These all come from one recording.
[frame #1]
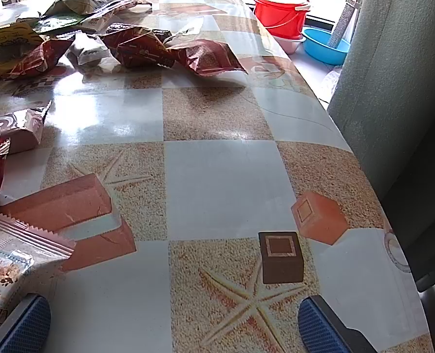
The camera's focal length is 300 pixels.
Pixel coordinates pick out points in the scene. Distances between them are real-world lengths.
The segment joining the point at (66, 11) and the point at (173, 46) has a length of 8.4 inches.
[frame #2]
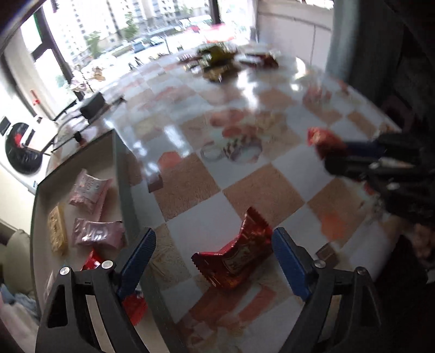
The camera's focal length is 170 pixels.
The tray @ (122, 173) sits 6.8 inches from the camera.
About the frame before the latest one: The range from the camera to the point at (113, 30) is 10.3 inches.
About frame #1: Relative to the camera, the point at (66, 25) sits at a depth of 10.9 inches.
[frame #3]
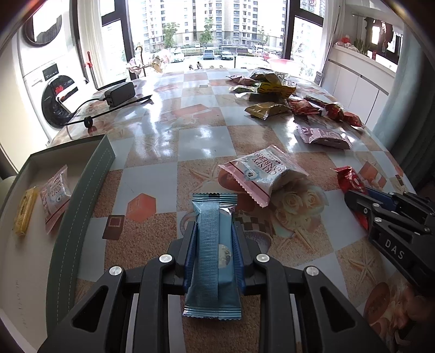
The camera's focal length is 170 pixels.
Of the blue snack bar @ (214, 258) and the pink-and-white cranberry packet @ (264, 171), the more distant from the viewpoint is the pink-and-white cranberry packet.
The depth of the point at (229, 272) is 3.7 inches.
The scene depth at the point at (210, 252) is 4.0 inches.
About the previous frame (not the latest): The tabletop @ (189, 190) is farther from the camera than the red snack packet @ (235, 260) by 2.2 inches.
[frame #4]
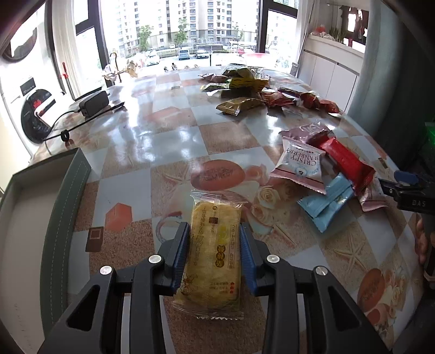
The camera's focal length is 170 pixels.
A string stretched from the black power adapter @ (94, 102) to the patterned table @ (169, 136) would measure 9.8 inches.
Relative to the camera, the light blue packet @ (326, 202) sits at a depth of 4.9 inches.
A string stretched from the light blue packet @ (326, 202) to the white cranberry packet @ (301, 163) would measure 1.8 inches.
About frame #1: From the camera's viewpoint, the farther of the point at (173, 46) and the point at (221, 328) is the point at (173, 46).
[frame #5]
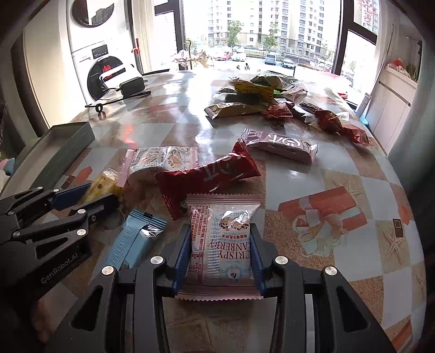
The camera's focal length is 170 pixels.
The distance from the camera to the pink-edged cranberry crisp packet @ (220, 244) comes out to 4.0 inches.
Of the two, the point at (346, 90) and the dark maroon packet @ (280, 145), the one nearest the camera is the dark maroon packet @ (280, 145).
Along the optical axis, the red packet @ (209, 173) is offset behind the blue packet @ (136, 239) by 1.0 inches.
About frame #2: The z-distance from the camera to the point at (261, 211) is 6.1 inches.
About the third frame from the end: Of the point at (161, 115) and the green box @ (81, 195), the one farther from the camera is the point at (161, 115).
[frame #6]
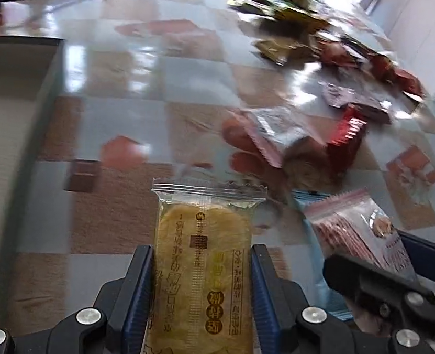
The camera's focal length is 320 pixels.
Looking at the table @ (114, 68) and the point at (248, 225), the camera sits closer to the point at (248, 225).
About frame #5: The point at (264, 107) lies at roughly 10.1 inches from the camera.
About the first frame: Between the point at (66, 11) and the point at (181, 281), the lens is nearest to the point at (181, 281).
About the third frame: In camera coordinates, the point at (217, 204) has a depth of 5.0 inches.
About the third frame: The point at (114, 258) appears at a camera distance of 4.3 inches.
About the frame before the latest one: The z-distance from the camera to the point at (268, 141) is 7.0 inches.
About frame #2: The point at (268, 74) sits 11.4 inches from the camera.
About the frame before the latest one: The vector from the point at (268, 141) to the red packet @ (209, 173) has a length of 3.4 inches.
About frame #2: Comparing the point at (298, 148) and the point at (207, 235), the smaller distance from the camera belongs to the point at (207, 235).
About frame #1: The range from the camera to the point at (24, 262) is 3.6 inches.
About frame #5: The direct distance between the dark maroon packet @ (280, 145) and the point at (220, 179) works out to 3.3 inches.
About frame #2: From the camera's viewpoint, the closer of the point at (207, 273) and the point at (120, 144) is the point at (207, 273).
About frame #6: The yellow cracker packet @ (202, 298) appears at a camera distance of 4.1 inches.
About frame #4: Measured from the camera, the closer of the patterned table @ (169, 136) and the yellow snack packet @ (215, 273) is the yellow snack packet.
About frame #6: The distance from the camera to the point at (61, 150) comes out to 7.7 inches.
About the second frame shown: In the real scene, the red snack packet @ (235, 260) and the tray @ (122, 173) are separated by 5.9 inches, point to point.
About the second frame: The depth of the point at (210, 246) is 5.7 inches.
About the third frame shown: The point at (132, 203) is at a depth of 5.6 inches.
